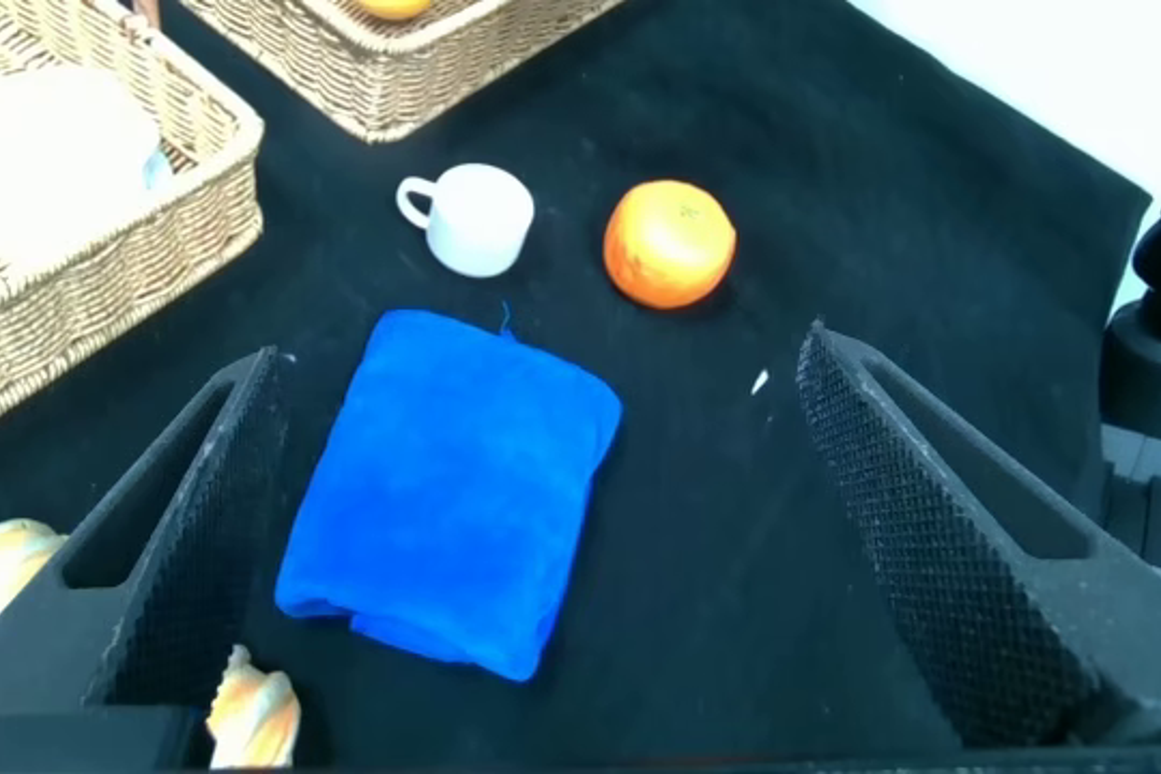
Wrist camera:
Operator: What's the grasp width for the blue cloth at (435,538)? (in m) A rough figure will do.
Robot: 0.11 meters
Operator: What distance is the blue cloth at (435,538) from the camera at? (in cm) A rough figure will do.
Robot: 27 centimeters
